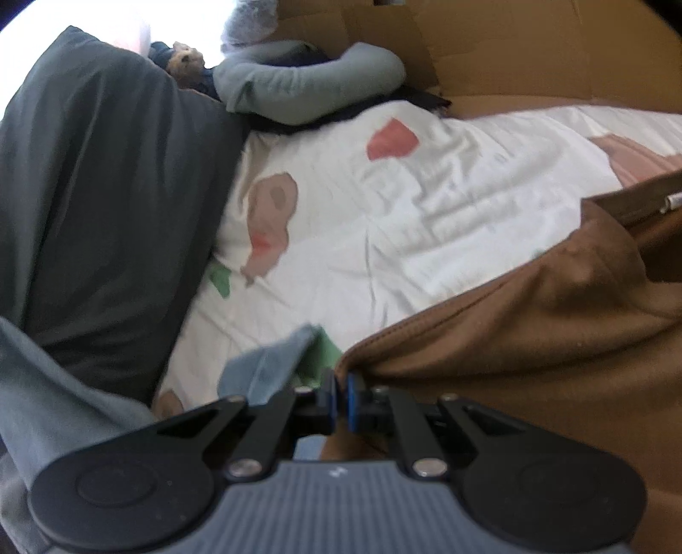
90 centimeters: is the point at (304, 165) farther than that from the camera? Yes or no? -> No.
